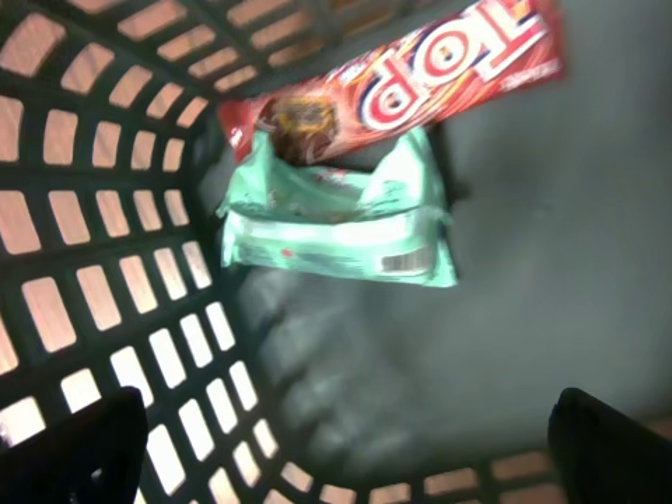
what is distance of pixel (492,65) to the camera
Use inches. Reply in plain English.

About 8.5 inches from the camera.

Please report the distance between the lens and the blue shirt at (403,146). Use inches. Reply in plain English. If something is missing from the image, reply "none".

none

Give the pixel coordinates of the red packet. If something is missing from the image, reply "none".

(413,77)

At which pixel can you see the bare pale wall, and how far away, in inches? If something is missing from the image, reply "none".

none

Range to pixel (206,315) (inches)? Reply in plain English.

About 9.6 inches from the camera.

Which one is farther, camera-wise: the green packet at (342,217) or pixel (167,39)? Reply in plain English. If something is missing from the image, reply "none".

The green packet at (342,217), by depth.

